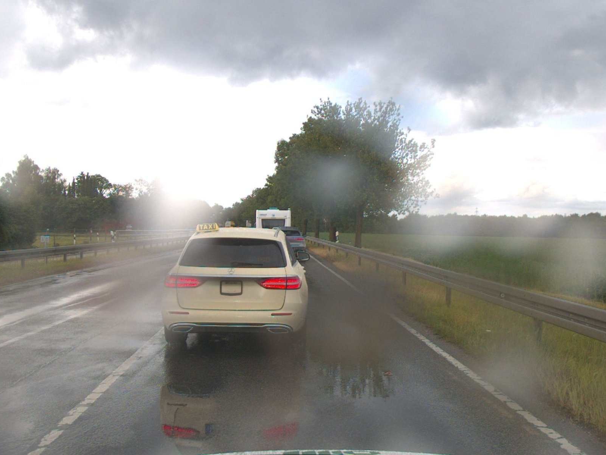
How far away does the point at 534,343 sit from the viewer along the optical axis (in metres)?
7.49

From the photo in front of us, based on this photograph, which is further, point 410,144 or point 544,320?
point 410,144

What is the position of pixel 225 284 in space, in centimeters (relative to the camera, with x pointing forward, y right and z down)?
(703, -90, 62)

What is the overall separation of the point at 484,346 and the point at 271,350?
8.47 ft

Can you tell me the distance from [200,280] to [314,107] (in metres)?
40.9

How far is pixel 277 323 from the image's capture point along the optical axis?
6.91 metres

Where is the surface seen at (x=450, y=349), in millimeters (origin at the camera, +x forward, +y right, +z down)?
(7834, 1890, 1479)

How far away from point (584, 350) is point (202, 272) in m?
4.83

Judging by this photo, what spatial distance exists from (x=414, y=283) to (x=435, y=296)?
3410 mm

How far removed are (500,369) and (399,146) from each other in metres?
38.3

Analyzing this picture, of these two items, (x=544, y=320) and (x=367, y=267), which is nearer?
(x=544, y=320)

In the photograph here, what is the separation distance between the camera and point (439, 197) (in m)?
46.3

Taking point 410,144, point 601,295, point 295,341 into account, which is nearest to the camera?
point 295,341

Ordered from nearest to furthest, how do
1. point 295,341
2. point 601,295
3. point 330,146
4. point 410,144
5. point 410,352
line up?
point 295,341 → point 410,352 → point 601,295 → point 330,146 → point 410,144

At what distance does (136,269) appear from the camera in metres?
22.1

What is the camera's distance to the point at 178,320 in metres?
6.91

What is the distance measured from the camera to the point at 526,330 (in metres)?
8.97

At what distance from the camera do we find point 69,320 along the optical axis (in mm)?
9966

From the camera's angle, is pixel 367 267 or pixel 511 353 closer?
pixel 511 353

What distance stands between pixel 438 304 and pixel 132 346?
20.3 feet

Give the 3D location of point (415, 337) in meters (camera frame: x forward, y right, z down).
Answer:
(8.53, 1.56, 1.46)

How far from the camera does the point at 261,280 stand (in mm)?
7007

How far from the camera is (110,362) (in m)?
6.77
